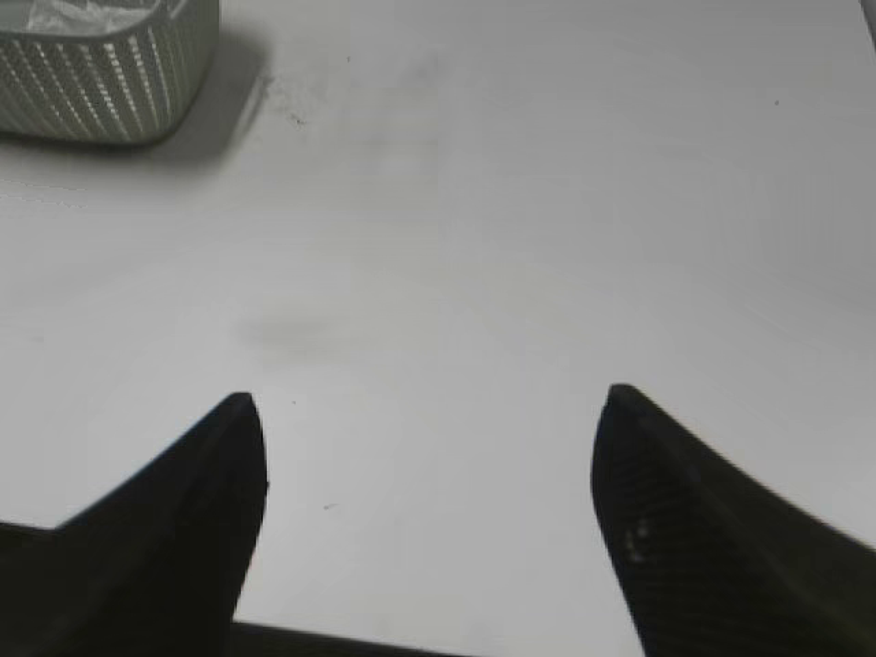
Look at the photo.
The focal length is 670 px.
Q: in the gripper's own frame, how should the end effector translate to align with the basket seen at 114,88? 16.5 cm left / 2.8 cm up
Compute the distance along the gripper's forward axis from the finger tips to the basket seen at 114,88. approx. 28.2 cm
